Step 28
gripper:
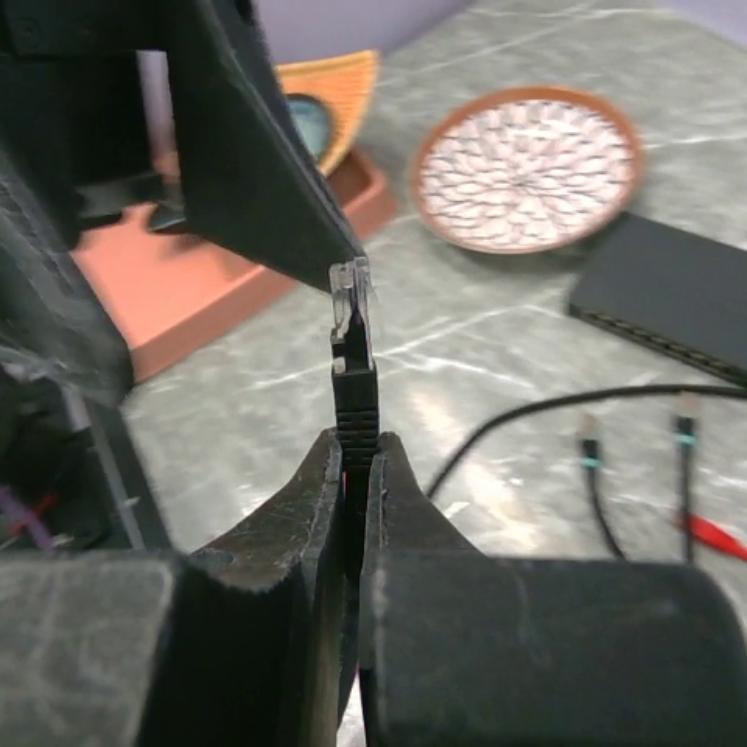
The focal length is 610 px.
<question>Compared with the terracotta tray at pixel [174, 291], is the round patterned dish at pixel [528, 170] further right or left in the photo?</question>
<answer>Right.</answer>
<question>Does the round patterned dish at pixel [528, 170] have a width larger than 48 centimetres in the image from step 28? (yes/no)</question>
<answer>No.</answer>
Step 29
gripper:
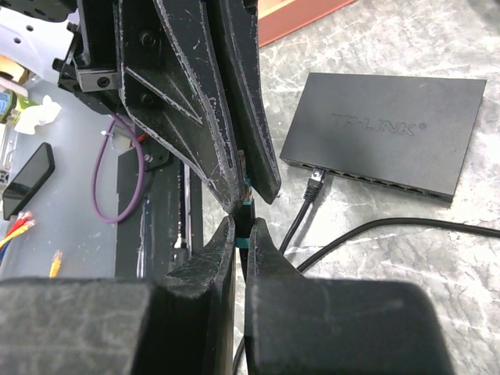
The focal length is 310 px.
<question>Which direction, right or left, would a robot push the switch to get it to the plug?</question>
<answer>Left.</answer>
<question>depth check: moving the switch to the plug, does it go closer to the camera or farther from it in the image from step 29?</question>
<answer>Closer.</answer>
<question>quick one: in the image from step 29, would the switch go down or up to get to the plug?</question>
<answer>Down.</answer>
